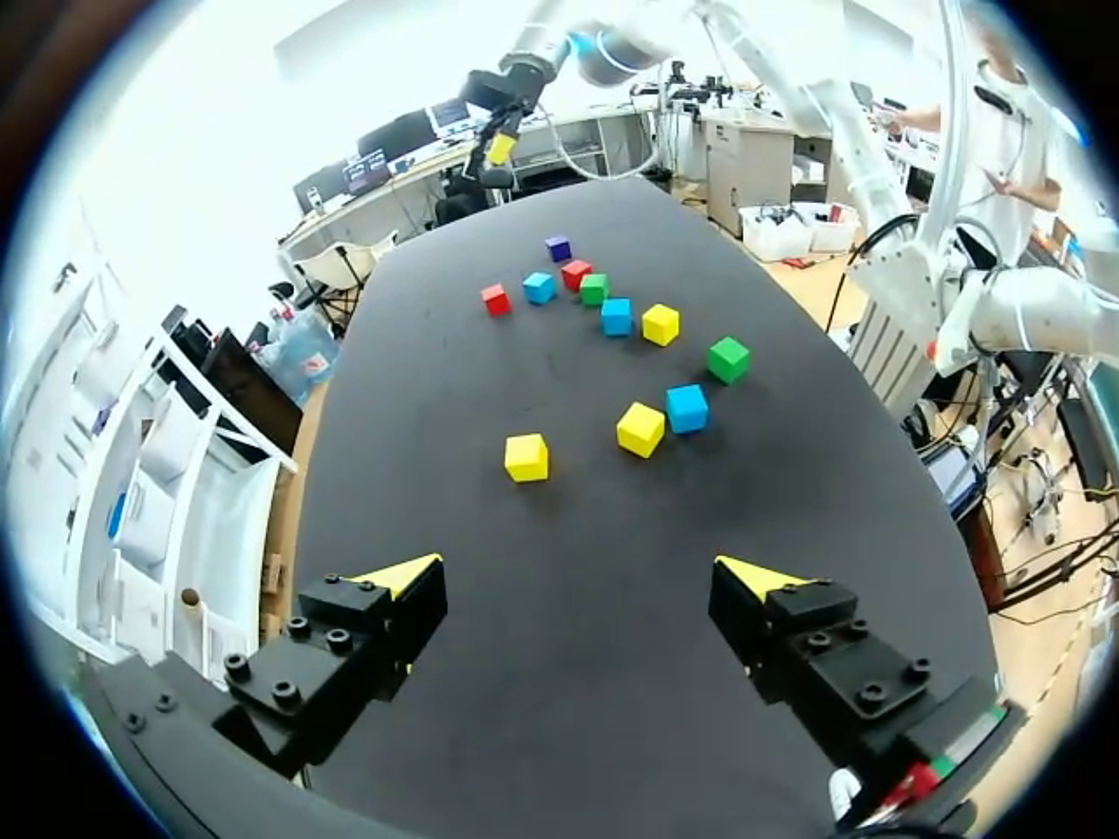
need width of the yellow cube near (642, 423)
35 mm.

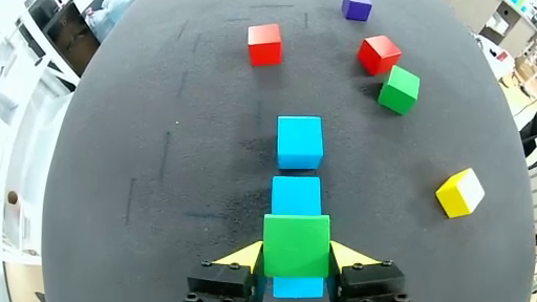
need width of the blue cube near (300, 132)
30 mm.

